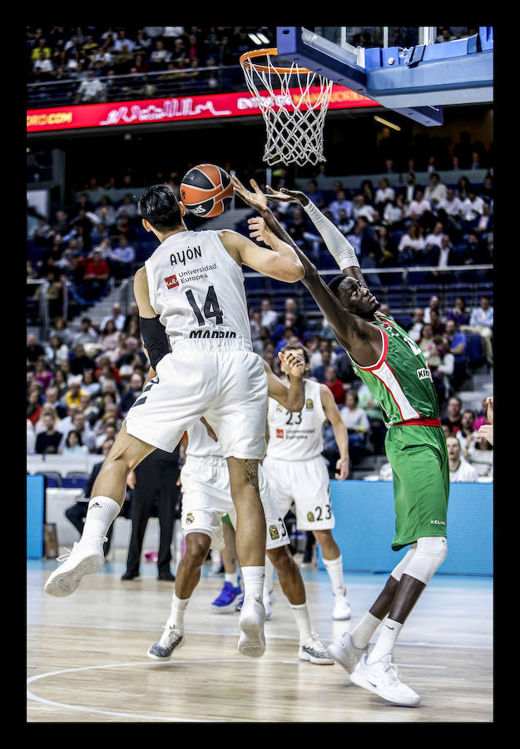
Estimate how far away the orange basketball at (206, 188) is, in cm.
487.5
